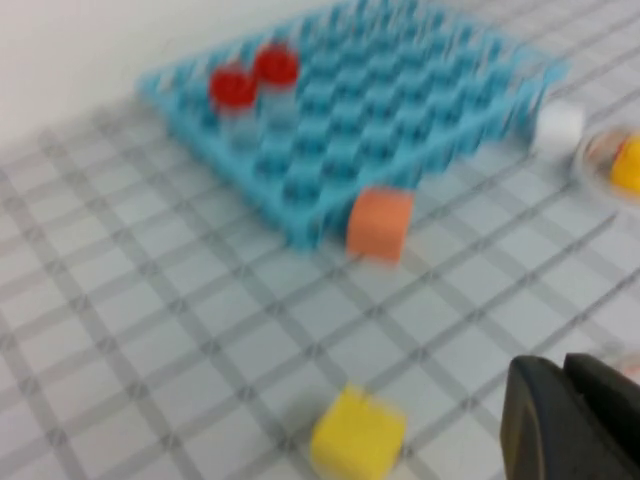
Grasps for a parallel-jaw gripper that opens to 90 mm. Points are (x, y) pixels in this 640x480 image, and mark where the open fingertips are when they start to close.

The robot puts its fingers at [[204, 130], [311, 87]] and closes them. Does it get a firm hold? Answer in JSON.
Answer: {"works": true}

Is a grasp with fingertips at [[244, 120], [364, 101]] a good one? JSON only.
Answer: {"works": false, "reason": "finger_hits_object"}

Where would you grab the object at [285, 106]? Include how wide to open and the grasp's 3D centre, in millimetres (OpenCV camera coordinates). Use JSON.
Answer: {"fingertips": [[197, 111], [317, 97]], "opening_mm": 85, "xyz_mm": [-46, -100, 434]}

